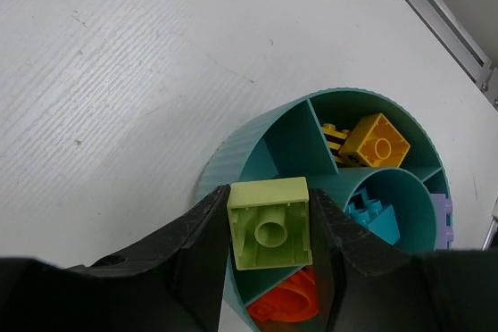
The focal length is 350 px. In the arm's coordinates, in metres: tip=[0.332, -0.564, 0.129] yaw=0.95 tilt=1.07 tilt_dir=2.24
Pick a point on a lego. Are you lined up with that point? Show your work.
Lego: at (267, 210)
Spot straight below the gripper: (269, 194)
Gap right in the picture ≈ -0.004 m
Gap up in the picture ≈ -0.007 m
Picture right, in the arm's axes = (cos(yaw), sin(yaw)) = (cos(0.95), sin(0.95)) = (0.582, 0.813)
Picture up, in the arm's axes = (-sin(yaw), cos(yaw)) = (-0.813, 0.582)
Move = gap right * picture right + gap up * picture up = -0.004 * (0.582, 0.813) + (-0.007) * (-0.813, 0.582) = (0.003, -0.007) m
Target = tip + move = (0.332, -0.564) + (0.003, -0.007) = (0.335, -0.571) m
Distance to move = sqrt(0.003^2 + (-0.007)^2) = 0.008 m
Lined up (within 0.02 m)? 0.008 < 0.02, so yes
